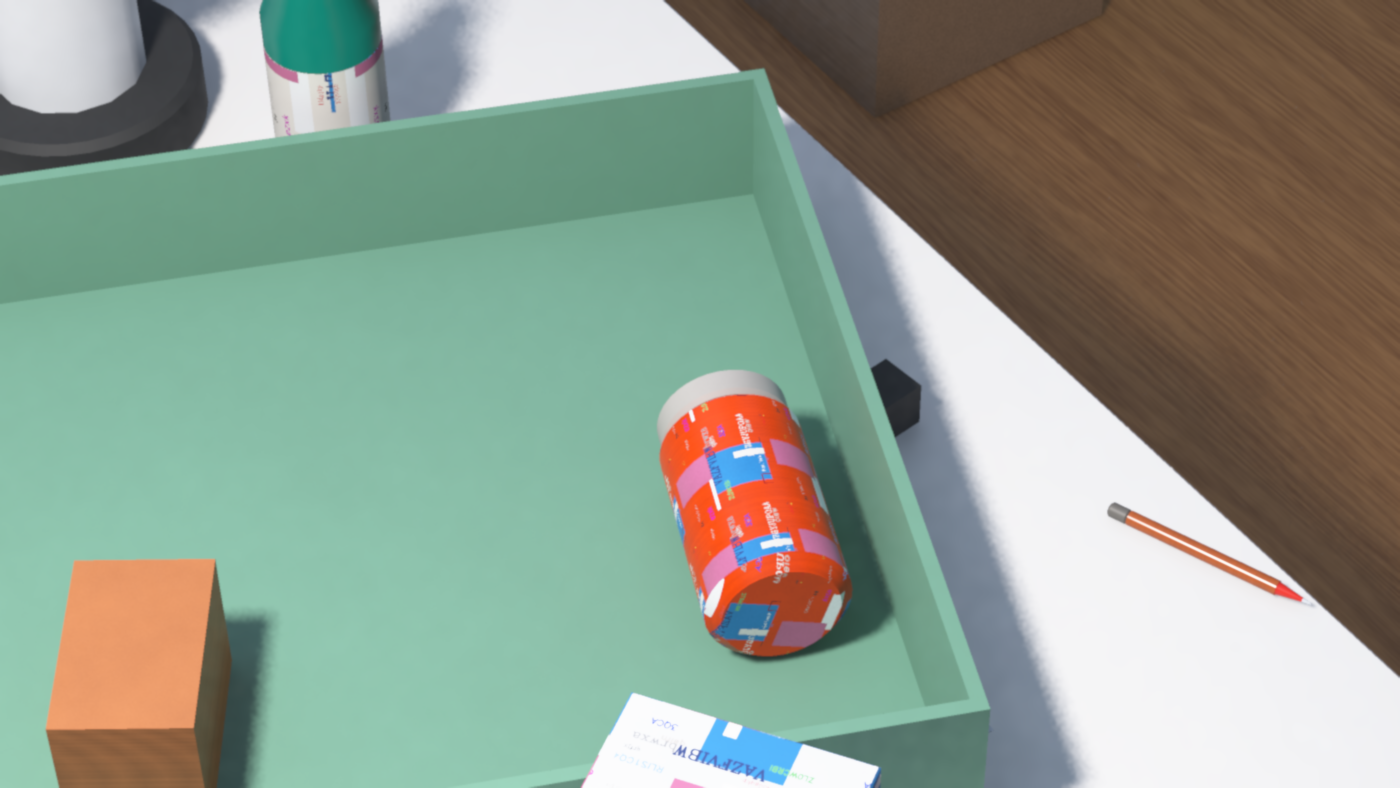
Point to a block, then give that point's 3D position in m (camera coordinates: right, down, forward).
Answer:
(140,676), at (-0.222, 0.112, 1.313)

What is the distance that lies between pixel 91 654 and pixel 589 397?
0.948ft

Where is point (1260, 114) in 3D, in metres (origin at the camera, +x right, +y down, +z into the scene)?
(0.443, -0.221, 2.621)

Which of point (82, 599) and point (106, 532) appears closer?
point (82, 599)

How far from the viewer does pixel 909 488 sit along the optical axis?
137.1cm

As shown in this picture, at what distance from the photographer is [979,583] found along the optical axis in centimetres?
143.3

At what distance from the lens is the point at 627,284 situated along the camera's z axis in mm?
1565

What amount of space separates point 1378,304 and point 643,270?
3.410 ft

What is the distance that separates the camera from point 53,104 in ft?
5.263

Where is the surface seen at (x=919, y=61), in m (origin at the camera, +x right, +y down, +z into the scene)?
(0.172, -0.261, 2.605)

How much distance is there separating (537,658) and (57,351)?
29.6 cm

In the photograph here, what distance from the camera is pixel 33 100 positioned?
1.604 metres

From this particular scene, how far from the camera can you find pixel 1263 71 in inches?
104.67

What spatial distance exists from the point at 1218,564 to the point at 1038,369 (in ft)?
0.470

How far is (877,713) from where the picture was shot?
1.379 metres

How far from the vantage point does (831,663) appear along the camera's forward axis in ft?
4.587

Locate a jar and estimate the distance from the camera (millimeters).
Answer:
[751, 515], 1373 millimeters

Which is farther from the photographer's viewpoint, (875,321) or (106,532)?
(875,321)

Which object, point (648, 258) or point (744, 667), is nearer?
point (744, 667)
